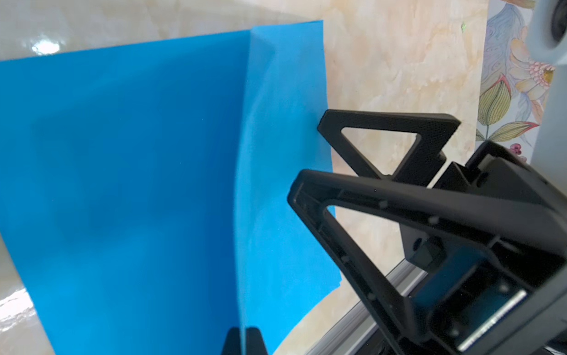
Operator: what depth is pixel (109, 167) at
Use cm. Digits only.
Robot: 11.9
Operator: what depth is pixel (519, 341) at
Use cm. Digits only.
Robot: 9.8
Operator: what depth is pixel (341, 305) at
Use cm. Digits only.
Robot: 28.3
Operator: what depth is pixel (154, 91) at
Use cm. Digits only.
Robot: 12.8
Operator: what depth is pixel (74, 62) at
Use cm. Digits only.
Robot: 10.4
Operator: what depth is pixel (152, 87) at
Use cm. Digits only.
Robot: 12.7
